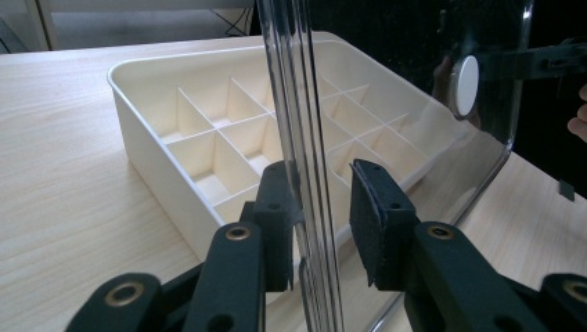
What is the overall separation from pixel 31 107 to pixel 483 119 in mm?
411

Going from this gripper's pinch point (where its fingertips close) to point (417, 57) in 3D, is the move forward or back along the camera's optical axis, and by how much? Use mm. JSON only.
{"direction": "forward", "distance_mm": 68}

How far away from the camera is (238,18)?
2.086 meters

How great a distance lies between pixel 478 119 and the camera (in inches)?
10.66

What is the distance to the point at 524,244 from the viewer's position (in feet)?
1.098

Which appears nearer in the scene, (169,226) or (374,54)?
(374,54)

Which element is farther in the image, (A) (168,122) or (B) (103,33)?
(B) (103,33)

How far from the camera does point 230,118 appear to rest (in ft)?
1.051

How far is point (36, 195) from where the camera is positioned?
212 millimetres

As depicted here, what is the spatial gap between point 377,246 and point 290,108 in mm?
43

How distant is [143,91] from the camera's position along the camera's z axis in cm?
24.3

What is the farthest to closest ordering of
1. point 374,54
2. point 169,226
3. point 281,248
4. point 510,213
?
1. point 510,213
2. point 169,226
3. point 374,54
4. point 281,248

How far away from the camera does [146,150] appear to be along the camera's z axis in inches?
8.01

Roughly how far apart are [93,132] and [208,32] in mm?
1826

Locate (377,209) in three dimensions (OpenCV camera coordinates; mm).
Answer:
(22, 12, 80)

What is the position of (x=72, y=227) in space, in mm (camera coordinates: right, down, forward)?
(-151, 42, 204)

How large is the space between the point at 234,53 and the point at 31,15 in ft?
3.835

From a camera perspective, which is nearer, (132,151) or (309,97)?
(309,97)

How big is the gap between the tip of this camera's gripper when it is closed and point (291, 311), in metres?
0.134

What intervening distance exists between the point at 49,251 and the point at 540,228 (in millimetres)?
489

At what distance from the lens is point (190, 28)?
1834mm

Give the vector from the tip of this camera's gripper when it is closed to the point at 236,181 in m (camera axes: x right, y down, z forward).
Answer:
(-0.057, 0.005, 0.132)

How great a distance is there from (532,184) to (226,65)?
0.456 meters

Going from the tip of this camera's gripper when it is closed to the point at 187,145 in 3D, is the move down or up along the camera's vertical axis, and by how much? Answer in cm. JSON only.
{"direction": "up", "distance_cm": 2.3}

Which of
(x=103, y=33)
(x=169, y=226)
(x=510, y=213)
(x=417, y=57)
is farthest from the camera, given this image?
(x=103, y=33)

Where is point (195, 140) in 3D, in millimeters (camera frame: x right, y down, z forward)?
(-76, -20, 232)

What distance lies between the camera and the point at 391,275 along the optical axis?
0.263ft
